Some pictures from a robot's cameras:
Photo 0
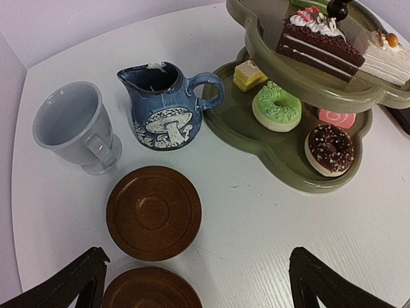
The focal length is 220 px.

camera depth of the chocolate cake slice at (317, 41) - 14.6 centimetres
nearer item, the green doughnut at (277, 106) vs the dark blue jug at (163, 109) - the dark blue jug
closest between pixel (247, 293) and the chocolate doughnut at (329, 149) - pixel (247, 293)
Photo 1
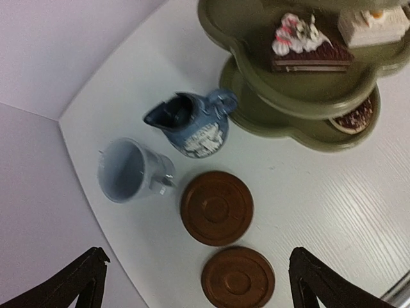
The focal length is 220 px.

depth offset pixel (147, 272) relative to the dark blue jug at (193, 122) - 7.6 centimetres
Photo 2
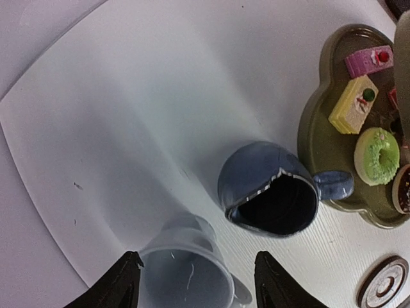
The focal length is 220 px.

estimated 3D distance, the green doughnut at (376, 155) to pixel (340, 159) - 4.6 centimetres
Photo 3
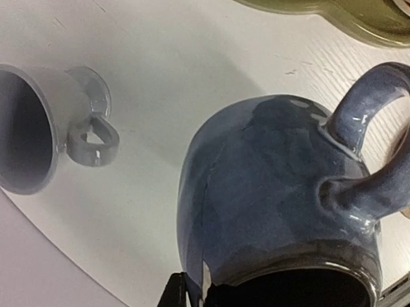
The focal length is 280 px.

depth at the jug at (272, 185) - 8.6 centimetres
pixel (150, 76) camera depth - 22.3 centimetres
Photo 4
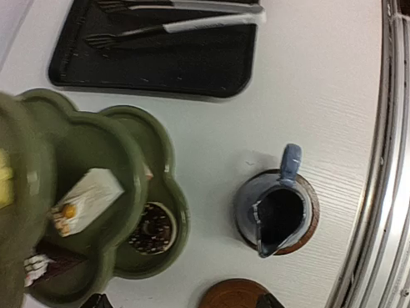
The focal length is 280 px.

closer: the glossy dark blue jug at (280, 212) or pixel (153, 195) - the glossy dark blue jug at (280, 212)
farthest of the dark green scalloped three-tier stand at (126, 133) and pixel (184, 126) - pixel (184, 126)
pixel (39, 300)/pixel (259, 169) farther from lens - pixel (259, 169)
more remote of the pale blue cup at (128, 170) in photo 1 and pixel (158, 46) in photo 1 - pixel (158, 46) in photo 1
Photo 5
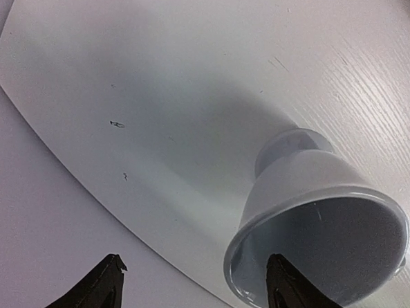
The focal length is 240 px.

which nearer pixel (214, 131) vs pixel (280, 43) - pixel (280, 43)
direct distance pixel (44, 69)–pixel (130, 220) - 18.3 centimetres
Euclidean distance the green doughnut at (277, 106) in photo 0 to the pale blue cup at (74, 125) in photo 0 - 25.3 centimetres
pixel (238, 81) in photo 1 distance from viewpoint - 31.4 centimetres
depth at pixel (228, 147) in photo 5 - 17.9 centimetres
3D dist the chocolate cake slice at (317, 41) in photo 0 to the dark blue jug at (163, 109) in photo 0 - 16.2 centimetres
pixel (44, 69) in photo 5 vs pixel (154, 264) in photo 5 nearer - pixel (44, 69) in photo 5
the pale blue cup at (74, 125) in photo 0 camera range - 23.3 centimetres
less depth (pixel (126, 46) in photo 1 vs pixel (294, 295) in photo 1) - pixel (294, 295) in photo 1
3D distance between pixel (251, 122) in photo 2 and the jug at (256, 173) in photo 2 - 8.0 centimetres
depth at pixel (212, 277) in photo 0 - 20.4 centimetres
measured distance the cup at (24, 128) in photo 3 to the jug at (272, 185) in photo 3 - 19.2 centimetres
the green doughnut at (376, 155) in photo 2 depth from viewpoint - 18.6 centimetres
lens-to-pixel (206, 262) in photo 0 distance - 21.2 centimetres
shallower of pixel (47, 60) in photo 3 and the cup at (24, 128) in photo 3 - the cup at (24, 128) in photo 3
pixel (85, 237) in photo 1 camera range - 34.8 centimetres
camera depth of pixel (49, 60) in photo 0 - 39.8 centimetres
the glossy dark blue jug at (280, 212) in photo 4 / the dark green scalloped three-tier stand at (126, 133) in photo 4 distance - 16.6 centimetres
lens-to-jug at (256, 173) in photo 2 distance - 16.9 centimetres
